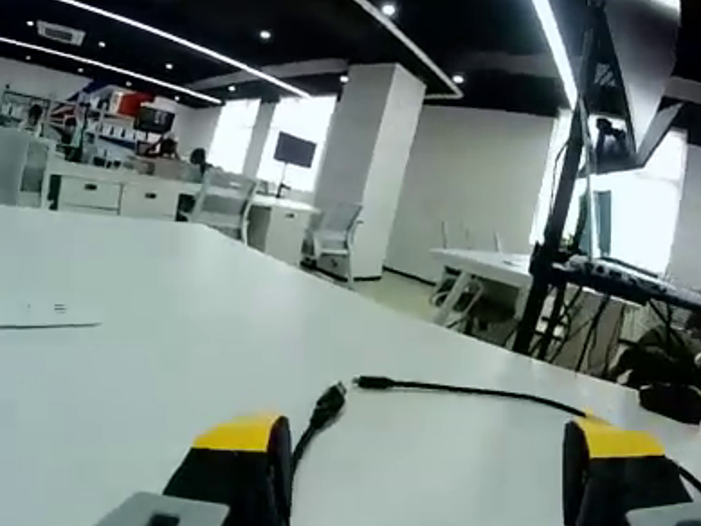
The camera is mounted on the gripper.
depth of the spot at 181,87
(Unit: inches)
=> 230.2 in.
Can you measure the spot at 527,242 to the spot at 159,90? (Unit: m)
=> 6.585 m.
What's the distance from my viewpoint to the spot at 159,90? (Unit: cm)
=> 581.0 cm.
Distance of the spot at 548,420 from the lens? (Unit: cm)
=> 30.1 cm.
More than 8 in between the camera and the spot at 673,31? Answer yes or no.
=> Yes.
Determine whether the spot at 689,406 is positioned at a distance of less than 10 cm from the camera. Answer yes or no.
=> No.
